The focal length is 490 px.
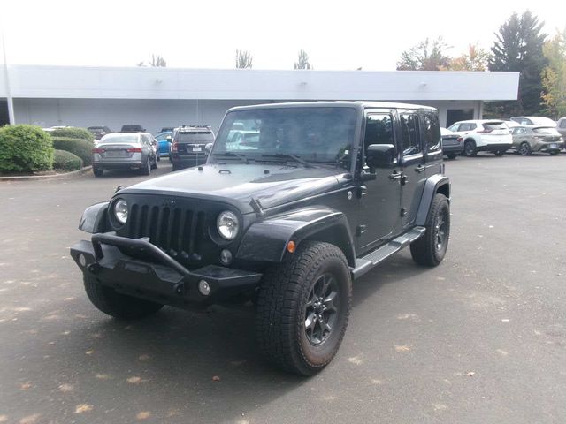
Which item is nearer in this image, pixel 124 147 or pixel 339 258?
pixel 339 258

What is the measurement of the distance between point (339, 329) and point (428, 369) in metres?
0.71

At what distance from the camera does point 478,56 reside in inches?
2388

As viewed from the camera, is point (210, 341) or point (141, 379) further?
point (210, 341)

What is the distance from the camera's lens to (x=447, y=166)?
64.4ft

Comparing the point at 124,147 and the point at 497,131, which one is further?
the point at 497,131

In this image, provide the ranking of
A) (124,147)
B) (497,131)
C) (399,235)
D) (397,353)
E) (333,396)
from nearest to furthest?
(333,396) < (397,353) < (399,235) < (124,147) < (497,131)

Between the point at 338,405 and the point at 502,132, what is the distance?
22399mm

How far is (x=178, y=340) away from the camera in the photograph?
422 centimetres

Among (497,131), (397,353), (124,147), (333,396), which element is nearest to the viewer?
(333,396)

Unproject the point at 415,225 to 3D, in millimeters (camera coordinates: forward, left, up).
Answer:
(5941, -1590, -165)

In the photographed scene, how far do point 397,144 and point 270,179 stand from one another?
1.89 m

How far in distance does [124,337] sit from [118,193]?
4.15 ft

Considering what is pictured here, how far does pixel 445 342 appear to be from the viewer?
163 inches

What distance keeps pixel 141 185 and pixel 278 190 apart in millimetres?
1156

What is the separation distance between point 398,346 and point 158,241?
6.93 feet

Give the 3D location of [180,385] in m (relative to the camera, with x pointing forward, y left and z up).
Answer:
(3.48, 0.72, -1.22)

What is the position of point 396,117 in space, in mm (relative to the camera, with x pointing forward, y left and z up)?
(5340, -1228, 1028)

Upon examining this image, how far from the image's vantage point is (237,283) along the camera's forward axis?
3205mm

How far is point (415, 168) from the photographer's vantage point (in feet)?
18.8

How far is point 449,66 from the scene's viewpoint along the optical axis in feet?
208

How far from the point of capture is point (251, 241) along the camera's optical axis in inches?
128

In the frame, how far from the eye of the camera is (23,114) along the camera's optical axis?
33.5 meters
